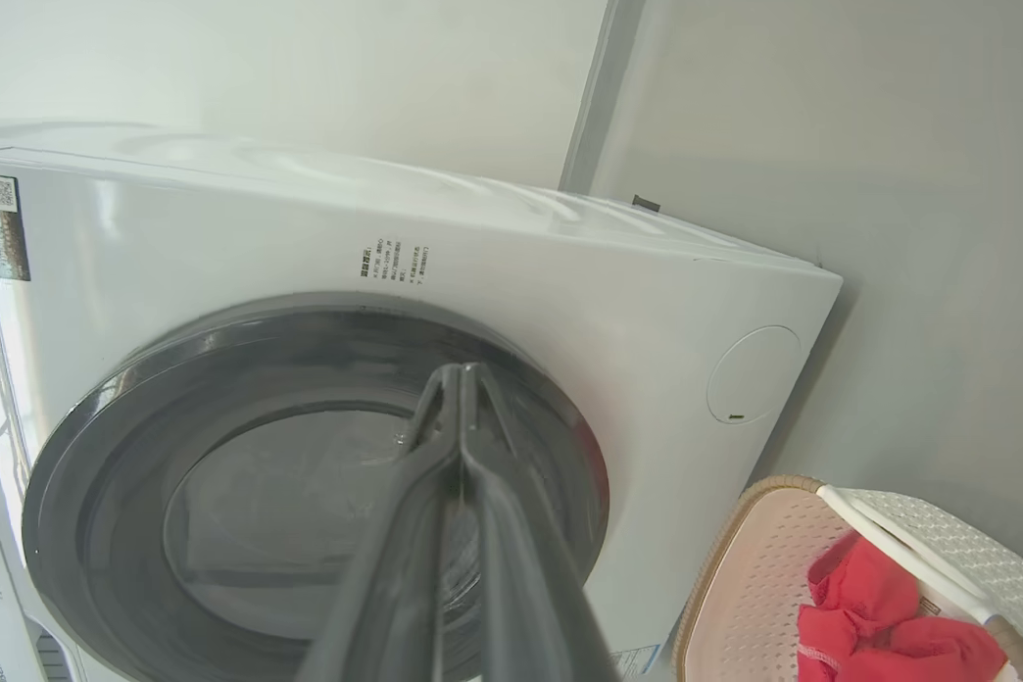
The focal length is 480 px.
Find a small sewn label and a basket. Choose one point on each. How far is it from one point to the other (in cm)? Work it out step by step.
Small sewn label: pixel (396, 259), depth ≈ 35.7 cm
Basket: pixel (984, 587), depth ≈ 26.8 cm
Offset across the image ≈ 42.2 cm
Depth offset = 35.7 - 26.8 = 8.9 cm
Straight-line distance = sqrt(offset across the image^2 + depth offset^2) = sqrt(42.2^2 + 8.9^2) = 43.1 cm
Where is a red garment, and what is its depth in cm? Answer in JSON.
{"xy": [866, 641], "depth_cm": 37.4}
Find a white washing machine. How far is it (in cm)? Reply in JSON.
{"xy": [165, 306], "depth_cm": 33.5}
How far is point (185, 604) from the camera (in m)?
0.45
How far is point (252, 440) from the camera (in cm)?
40.6
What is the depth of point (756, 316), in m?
0.45
